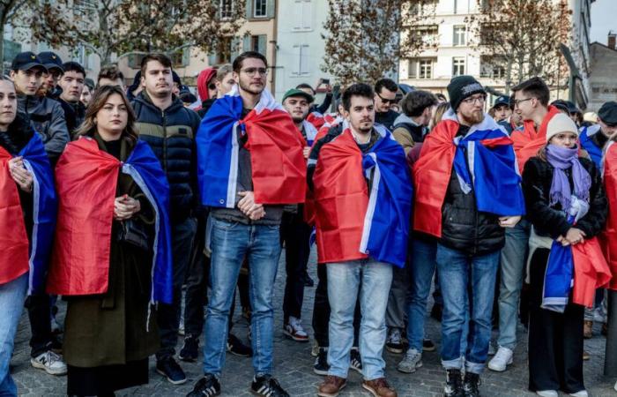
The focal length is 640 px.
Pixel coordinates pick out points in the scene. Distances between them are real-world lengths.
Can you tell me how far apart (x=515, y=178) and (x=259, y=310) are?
222 cm

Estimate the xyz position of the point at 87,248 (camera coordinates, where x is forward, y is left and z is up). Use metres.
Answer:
(4.14, 1.43, -0.32)

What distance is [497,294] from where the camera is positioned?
21.7ft

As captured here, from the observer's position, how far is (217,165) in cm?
468

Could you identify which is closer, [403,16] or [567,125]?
[567,125]

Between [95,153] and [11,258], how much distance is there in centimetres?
87

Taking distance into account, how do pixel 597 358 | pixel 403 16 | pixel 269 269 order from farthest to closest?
pixel 403 16, pixel 597 358, pixel 269 269

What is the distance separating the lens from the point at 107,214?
165 inches

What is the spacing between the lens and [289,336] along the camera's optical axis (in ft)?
20.9

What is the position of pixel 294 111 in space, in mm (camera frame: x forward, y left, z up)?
(6695, 143, 911)

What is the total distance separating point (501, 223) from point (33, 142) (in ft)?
11.2

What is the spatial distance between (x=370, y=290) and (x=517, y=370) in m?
1.83

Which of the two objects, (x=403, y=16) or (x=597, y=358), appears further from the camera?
(x=403, y=16)

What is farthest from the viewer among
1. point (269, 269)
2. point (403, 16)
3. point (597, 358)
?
point (403, 16)

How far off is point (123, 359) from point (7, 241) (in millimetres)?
1069

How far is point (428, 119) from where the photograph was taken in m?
6.27

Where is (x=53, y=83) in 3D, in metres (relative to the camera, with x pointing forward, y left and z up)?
(6.37, 2.54, 1.15)

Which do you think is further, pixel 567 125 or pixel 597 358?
pixel 597 358

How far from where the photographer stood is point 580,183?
201 inches

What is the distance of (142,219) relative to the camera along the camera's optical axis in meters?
4.39

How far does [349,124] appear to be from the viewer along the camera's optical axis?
16.8ft

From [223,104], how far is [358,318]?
88.2 inches

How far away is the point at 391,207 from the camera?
4.87 metres
